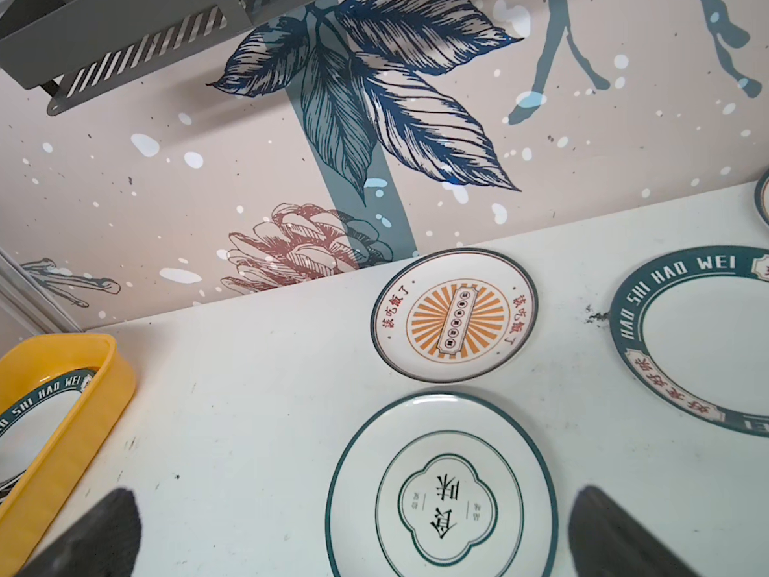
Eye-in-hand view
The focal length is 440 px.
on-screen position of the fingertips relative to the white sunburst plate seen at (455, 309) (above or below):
below
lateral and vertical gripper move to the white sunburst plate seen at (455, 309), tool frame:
right 0.12 m, then down 0.18 m
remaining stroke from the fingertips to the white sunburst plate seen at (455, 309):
0.35 m
